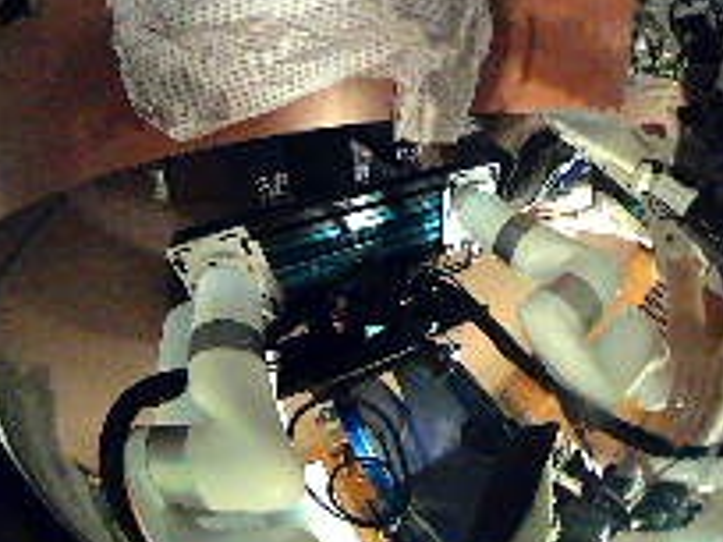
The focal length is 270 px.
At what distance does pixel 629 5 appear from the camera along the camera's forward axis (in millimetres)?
210

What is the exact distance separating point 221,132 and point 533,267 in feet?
1.44

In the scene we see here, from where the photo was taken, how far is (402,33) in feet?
0.68

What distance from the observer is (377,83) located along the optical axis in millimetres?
263

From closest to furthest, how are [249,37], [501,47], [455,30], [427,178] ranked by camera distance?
[249,37]
[455,30]
[501,47]
[427,178]

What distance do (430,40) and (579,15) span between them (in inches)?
15.16

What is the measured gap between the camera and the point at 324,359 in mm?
449

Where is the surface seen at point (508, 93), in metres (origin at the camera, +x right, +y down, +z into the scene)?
(0.226, -0.272, 0.315)

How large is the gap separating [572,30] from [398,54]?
39.5 centimetres

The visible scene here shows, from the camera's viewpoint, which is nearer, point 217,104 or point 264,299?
point 217,104

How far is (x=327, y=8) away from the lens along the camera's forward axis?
0.612 feet

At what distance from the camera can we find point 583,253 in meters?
0.28

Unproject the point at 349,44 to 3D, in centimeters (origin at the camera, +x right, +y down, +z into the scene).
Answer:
(-2.3, -21.3, 20.0)

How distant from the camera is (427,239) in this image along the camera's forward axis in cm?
51.8

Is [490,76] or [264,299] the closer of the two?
[490,76]

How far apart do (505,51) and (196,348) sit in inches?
21.94

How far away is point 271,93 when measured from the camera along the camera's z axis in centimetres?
20.7

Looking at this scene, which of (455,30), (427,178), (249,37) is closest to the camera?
(249,37)

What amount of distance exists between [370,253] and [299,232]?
0.14 meters

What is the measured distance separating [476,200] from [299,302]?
0.37 m

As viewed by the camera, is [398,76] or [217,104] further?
[398,76]

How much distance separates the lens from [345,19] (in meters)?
0.20

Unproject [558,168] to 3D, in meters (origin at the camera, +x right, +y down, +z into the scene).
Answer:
(0.660, -0.318, 0.699)
